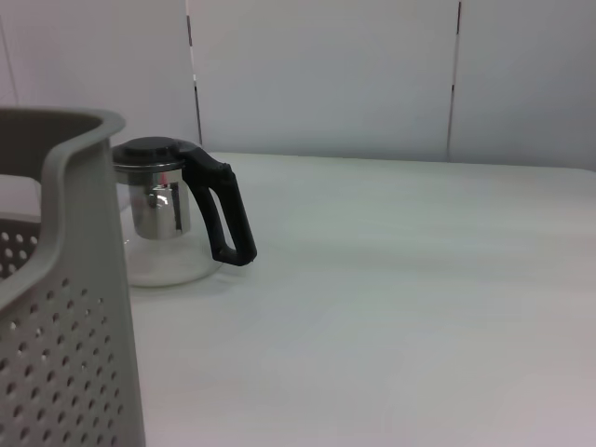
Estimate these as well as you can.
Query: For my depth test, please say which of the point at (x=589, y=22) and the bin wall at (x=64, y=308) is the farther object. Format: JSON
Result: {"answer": "point at (x=589, y=22)"}
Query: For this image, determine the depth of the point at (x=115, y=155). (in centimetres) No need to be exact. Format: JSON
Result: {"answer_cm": 48}
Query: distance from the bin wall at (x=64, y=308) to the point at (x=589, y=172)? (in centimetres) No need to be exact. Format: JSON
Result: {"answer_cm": 73}
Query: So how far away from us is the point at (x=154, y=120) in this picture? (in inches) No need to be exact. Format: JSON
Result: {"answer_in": 33}
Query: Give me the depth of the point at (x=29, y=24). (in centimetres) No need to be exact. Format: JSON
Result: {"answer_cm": 79}
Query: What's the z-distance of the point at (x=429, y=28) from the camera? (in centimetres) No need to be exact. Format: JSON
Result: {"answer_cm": 77}
